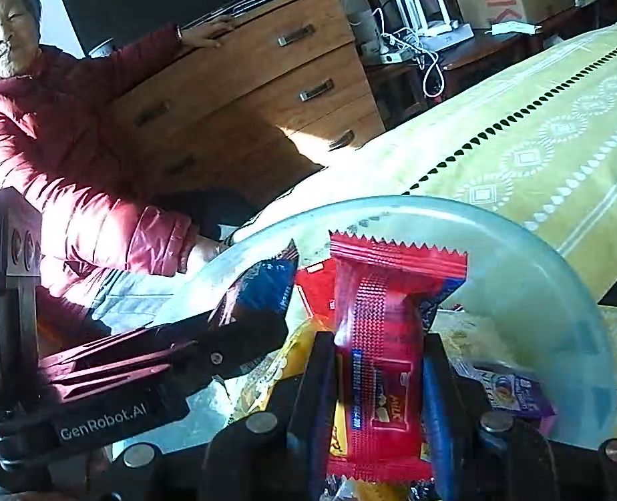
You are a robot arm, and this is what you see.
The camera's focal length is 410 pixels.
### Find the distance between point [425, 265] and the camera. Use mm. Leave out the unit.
107

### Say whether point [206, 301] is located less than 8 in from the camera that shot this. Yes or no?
No.

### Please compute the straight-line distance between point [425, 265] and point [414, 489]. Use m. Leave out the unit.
0.151

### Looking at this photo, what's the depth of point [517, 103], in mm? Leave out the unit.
589

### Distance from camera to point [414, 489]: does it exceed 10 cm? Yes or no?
Yes.

